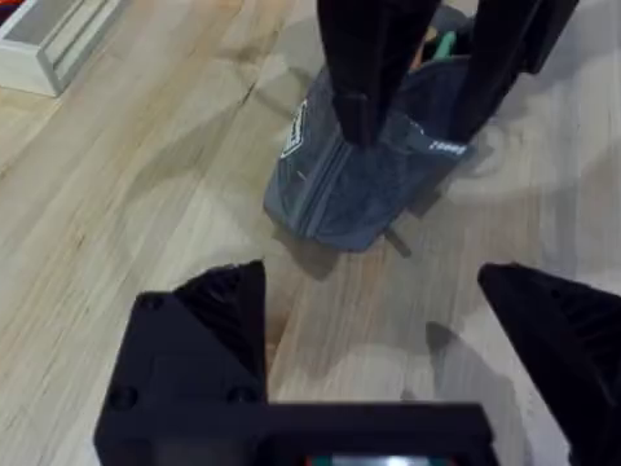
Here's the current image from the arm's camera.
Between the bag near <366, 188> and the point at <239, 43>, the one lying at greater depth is the point at <239, 43>.
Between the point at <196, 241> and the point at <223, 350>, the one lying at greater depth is the point at <196, 241>.
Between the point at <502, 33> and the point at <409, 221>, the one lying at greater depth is the point at <409, 221>.
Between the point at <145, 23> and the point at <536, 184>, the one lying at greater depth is the point at <145, 23>.
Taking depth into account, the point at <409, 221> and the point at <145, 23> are 29.8 centimetres apart.
